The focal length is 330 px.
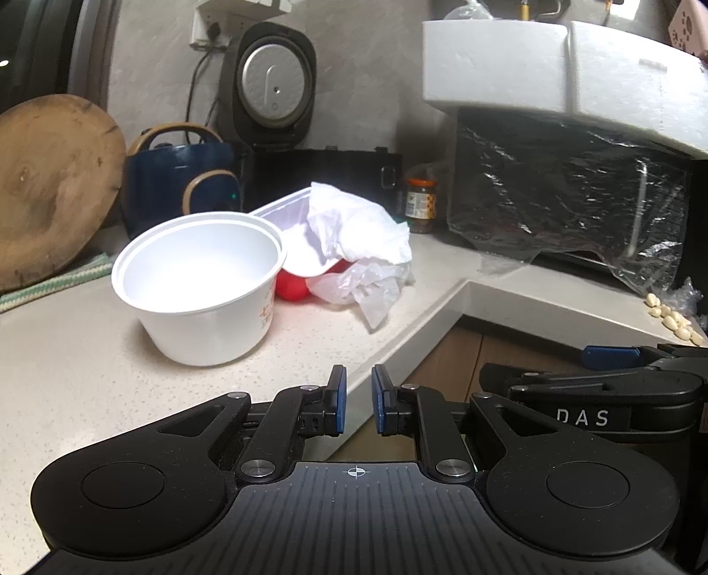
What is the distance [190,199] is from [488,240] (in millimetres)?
495

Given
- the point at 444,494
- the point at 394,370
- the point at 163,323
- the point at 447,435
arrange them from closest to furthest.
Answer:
the point at 444,494
the point at 447,435
the point at 163,323
the point at 394,370

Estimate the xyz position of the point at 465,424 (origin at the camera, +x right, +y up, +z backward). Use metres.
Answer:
(0.033, -0.040, -0.091)

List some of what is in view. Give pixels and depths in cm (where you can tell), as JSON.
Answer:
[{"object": "clear plastic bag", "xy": [367, 287]}, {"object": "speckled counter", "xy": [66, 376]}, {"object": "white plastic bowl", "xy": [198, 282], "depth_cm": 29.4}, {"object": "white rectangular food tray", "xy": [292, 247]}, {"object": "crumpled white tissue", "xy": [354, 225], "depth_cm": 37.7}]

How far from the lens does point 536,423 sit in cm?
7.3

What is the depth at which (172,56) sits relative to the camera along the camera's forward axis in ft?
1.609

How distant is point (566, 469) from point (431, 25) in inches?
25.67

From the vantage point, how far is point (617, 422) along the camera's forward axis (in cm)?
8.7

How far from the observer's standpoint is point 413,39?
2.049ft

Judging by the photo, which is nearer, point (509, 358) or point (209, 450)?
point (209, 450)

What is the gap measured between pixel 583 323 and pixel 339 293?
317 mm

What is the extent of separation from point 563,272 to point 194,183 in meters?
0.621

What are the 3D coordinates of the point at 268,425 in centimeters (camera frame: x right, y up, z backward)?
(-2.2, -3.4, -7.6)

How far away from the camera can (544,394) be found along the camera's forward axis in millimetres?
115

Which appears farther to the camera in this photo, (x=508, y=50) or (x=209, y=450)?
(x=508, y=50)

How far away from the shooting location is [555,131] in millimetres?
411

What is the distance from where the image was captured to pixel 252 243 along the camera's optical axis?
11.34 inches

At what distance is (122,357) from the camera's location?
0.238 meters
